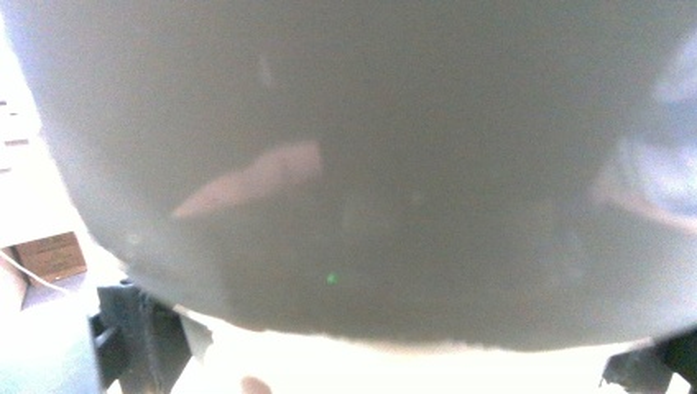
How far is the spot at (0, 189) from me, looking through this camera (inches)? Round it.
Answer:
46 in
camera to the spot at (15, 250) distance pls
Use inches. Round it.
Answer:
55 in
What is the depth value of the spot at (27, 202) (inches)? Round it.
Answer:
48 in
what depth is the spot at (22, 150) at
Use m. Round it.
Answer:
1.18 m
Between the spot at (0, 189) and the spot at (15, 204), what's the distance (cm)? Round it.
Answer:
6 cm
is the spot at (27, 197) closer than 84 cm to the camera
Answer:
no
